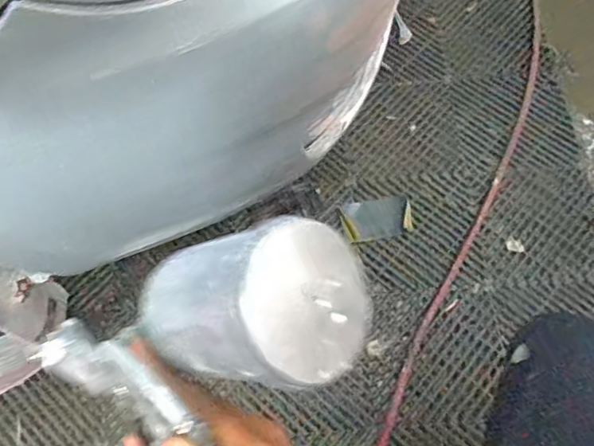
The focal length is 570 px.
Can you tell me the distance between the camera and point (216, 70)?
491 mm

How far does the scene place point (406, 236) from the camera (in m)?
0.940

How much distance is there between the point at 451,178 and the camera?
0.986 meters

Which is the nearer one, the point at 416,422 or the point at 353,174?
the point at 416,422

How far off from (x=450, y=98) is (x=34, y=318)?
775 millimetres

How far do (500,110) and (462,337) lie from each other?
420mm

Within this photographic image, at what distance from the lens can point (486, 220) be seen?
3.143 feet

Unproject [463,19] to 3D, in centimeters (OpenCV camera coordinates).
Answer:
(32.5, -39.9, 111.7)

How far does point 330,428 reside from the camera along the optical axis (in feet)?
2.718

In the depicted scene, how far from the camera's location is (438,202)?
96.6cm

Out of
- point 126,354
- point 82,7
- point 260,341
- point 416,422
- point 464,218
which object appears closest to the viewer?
point 260,341

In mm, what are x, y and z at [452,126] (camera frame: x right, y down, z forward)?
(279, -173, 1020)

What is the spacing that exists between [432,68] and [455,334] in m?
0.501

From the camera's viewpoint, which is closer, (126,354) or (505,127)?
(126,354)

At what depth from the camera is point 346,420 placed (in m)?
0.833

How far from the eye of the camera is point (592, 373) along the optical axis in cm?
83.8

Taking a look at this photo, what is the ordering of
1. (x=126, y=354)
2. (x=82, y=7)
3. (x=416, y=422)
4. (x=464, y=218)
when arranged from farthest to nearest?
(x=464, y=218) > (x=416, y=422) > (x=82, y=7) > (x=126, y=354)

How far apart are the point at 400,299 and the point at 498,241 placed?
0.192m

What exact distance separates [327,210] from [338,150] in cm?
12.8

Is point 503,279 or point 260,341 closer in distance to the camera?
point 260,341

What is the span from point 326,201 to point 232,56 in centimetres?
51.3

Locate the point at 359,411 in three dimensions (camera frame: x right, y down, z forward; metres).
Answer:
(0.092, 0.277, 0.839)

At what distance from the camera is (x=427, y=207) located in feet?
3.153
